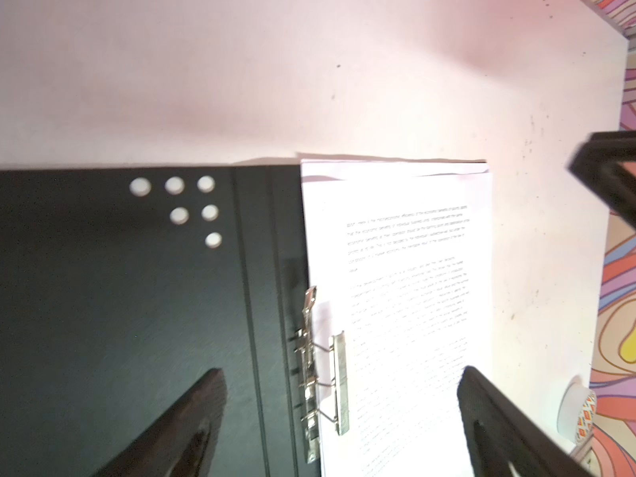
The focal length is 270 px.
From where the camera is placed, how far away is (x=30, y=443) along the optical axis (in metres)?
0.135

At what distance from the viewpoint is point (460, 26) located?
0.229 meters

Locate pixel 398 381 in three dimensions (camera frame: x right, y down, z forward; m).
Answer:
(0.075, 0.122, 0.241)

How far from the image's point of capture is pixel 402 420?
24.9cm

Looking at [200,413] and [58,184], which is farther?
[58,184]

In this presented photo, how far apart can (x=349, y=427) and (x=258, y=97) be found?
0.237 m

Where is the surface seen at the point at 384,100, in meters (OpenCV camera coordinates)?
(0.053, -0.100, 0.202)

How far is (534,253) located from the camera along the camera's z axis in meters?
0.334

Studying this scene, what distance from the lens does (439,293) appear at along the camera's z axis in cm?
25.4

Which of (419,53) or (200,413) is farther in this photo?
(419,53)

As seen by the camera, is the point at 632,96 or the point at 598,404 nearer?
the point at 632,96

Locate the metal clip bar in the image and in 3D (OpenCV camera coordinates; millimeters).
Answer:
[339, 384], at (18, 106, 208)

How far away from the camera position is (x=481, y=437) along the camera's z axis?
0.260ft

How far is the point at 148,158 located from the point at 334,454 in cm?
23.4

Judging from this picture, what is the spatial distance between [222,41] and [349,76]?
0.273 feet

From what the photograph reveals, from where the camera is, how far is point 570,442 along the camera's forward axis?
47.3 cm

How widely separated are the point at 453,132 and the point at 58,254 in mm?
287

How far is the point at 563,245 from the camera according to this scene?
0.370 meters
